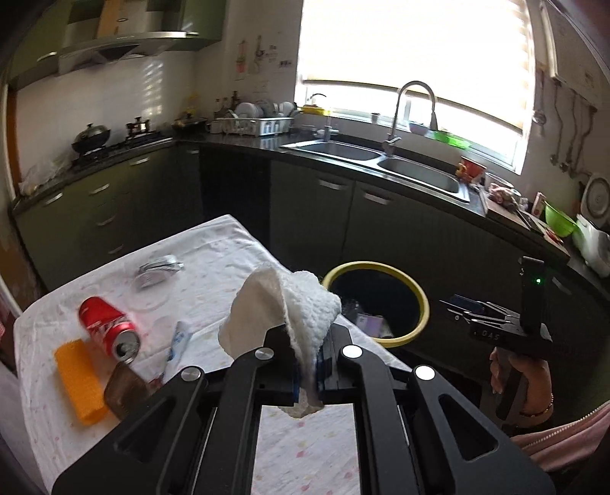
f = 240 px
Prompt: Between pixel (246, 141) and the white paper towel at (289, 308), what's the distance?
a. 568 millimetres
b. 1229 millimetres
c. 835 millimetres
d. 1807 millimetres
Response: b

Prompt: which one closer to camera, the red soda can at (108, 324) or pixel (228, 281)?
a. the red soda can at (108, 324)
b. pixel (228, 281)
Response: a

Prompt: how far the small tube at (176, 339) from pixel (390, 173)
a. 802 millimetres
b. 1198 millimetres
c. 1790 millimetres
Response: a

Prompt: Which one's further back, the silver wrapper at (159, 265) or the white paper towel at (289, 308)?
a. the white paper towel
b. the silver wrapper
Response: b

